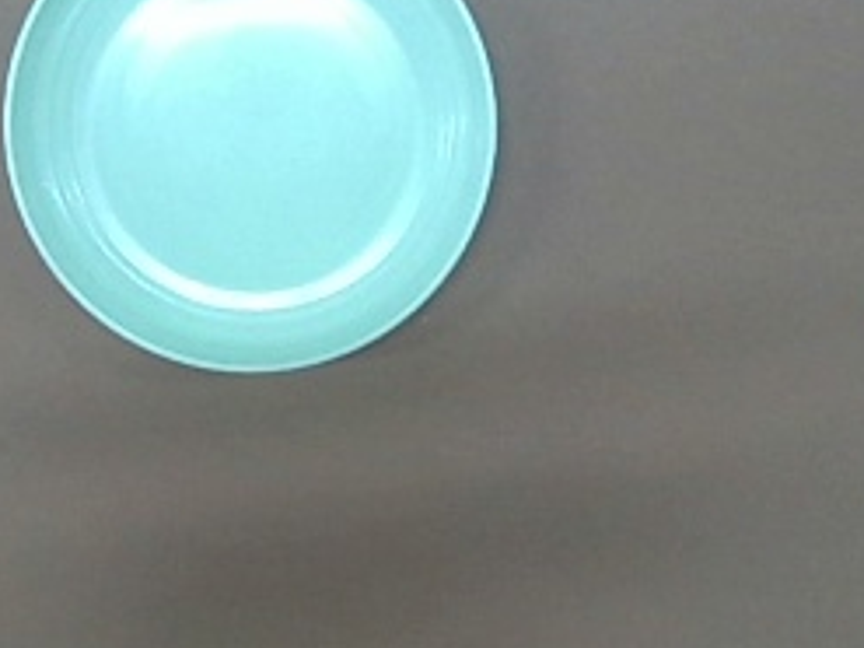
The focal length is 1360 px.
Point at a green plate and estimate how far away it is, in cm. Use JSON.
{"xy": [246, 106], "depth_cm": 56.1}
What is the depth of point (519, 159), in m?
0.567
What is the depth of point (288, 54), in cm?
55.7
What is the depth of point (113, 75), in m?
0.559
